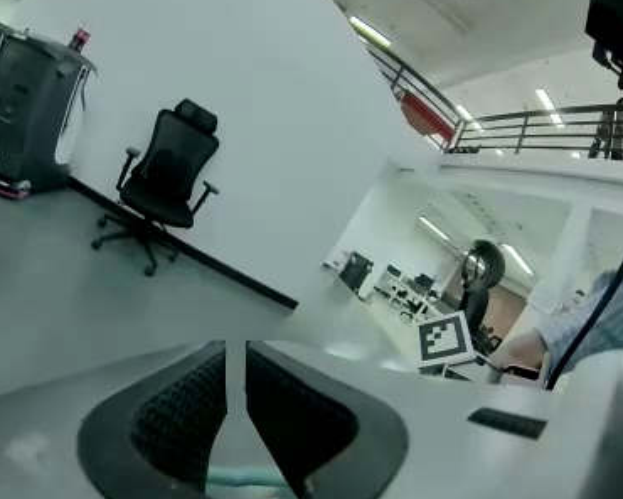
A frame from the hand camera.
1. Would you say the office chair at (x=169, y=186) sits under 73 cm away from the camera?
No.
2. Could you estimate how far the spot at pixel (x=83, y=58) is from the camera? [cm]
Around 94.6 cm.
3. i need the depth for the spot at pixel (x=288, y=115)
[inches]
Around 74.7 in.
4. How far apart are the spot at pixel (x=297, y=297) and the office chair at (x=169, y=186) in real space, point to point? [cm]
Around 154.8 cm.
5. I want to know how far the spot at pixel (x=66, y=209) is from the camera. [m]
Around 1.271 m.
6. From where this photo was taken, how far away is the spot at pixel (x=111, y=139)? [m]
Around 1.473 m.
